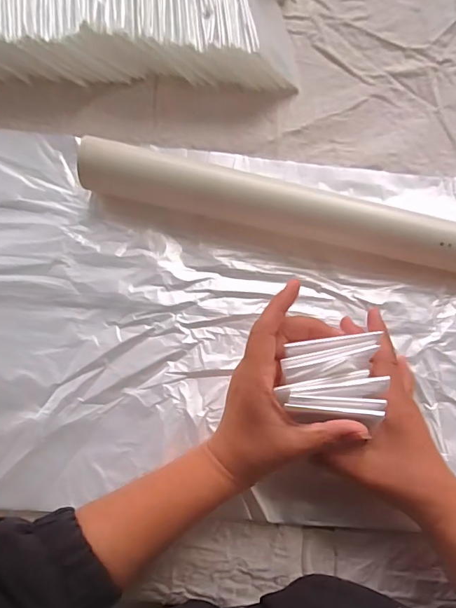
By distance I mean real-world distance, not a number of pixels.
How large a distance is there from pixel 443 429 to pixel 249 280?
20.3 centimetres

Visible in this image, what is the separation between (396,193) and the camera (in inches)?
16.46

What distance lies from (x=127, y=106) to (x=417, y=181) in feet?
0.871

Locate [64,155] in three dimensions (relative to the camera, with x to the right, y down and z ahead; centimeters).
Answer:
(-13.1, -11.5, 43.8)

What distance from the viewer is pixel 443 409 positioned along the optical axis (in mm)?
354

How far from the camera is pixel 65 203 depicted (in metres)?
0.423

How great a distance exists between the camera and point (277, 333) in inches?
12.11

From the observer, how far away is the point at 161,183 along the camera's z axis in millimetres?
409

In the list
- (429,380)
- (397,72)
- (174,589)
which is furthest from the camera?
(397,72)

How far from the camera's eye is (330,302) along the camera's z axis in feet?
1.281

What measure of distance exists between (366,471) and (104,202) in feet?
0.990

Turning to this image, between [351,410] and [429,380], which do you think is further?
[429,380]

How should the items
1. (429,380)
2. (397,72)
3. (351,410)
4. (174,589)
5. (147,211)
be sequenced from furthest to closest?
1. (397,72)
2. (147,211)
3. (429,380)
4. (174,589)
5. (351,410)

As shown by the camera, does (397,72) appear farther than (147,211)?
Yes

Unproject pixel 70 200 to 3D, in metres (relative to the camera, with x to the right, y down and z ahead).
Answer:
(-0.126, -0.078, 0.425)

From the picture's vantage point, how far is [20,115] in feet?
1.524

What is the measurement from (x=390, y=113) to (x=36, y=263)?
34.0cm

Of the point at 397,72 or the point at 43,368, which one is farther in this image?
the point at 397,72

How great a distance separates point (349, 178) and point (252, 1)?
158 mm

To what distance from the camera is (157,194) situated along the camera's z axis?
1.349ft

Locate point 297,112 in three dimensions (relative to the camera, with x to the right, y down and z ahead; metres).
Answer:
(0.066, -0.166, 0.457)

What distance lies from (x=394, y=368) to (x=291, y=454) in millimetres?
96

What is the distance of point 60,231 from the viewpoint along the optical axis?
1.353 feet
